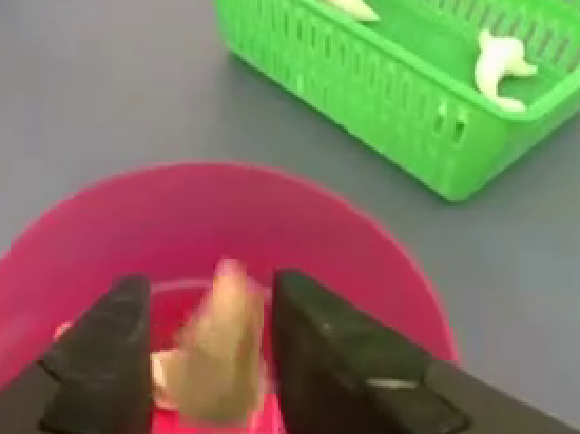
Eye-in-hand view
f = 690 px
depth from camera for the spot at pixel x=315, y=36
I need it in mm.
256

Find the depth of the spot at pixel x=391, y=422. I need it in mm.
68

The spot at pixel x=72, y=338 and the pink bowl located at x=317, y=232: how much farther off is the second one (mm)?
129

Not the pixel distance, the real one: how far is the pink bowl located at x=317, y=232 from the spot at pixel x=315, y=36 (mm)?
86

From where this photo was taken, how far away is the spot at pixel x=475, y=220 (mm)?
263

Distance, the spot at pixel x=456, y=91 to the spot at pixel x=475, y=220 (mm)?
61

